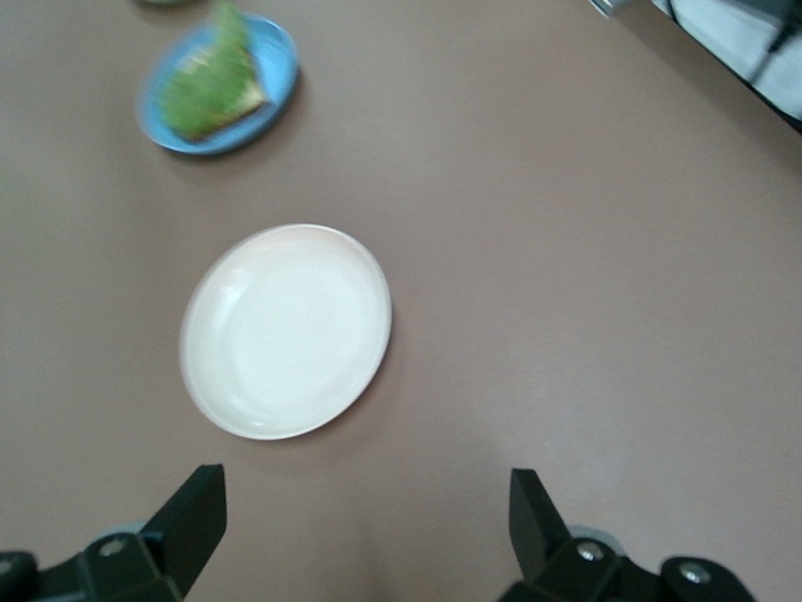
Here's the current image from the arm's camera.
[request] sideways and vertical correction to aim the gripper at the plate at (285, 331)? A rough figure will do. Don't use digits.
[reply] left: ninety-six millimetres; up: zero millimetres
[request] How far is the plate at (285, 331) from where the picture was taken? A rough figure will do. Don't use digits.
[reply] four hundred forty-eight millimetres
